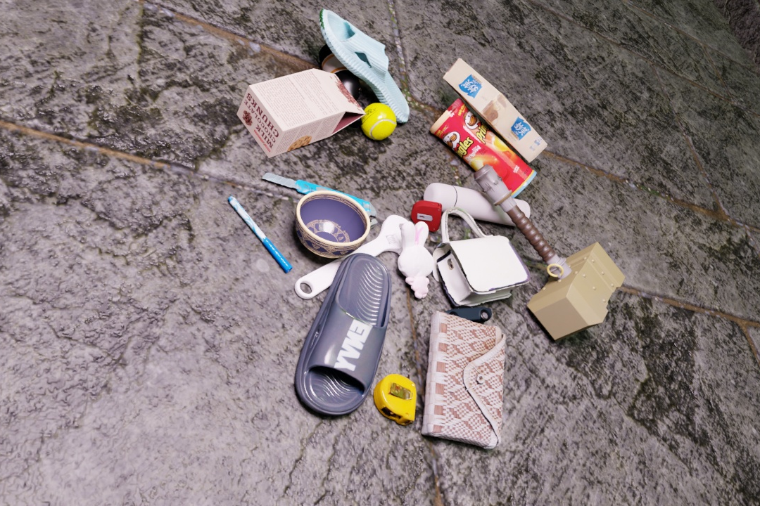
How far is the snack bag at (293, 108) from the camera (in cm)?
108.5
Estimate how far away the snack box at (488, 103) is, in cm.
130.1
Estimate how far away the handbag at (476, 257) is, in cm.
110.4
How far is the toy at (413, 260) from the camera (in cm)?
104.5
